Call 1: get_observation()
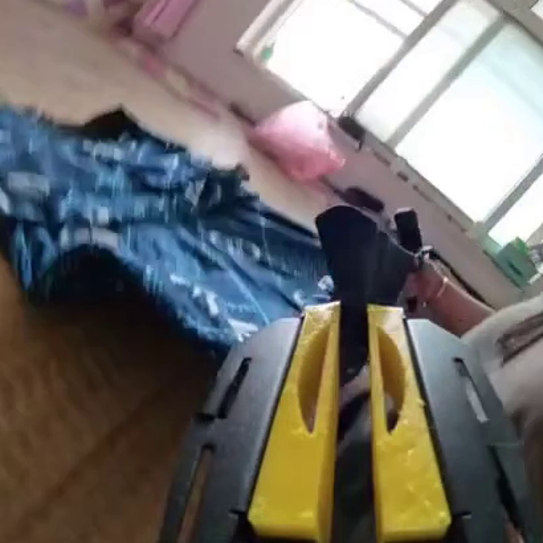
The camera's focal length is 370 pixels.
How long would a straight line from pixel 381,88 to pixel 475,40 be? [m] about 0.60 m
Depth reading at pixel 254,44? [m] about 1.94 m
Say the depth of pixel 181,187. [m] about 0.58 m
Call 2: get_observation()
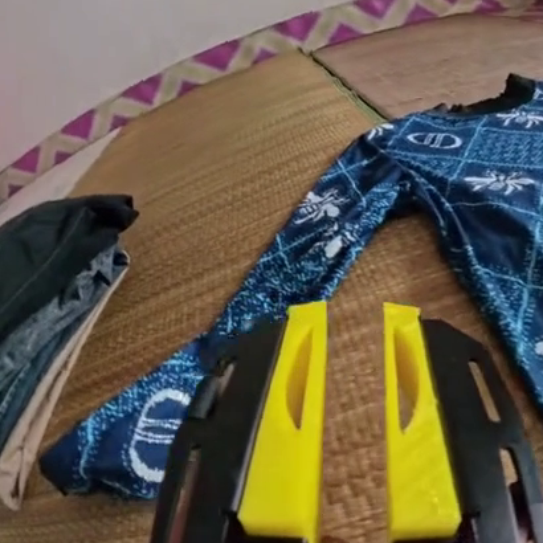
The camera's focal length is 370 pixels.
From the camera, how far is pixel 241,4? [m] about 1.36 m
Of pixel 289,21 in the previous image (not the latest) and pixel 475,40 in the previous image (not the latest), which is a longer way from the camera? pixel 289,21 in the previous image (not the latest)
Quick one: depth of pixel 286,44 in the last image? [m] about 1.46 m
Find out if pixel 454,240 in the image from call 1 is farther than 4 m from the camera nope
